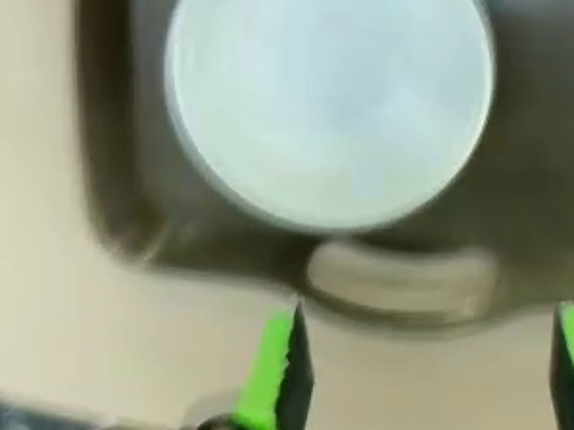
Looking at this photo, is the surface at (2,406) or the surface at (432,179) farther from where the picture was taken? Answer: The surface at (2,406)
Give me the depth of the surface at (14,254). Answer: 0.370 meters
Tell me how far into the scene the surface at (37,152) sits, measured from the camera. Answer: 0.341 meters
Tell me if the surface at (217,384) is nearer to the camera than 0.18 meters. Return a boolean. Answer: False
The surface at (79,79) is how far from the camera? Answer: 0.286 meters
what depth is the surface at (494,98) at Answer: 0.273 meters
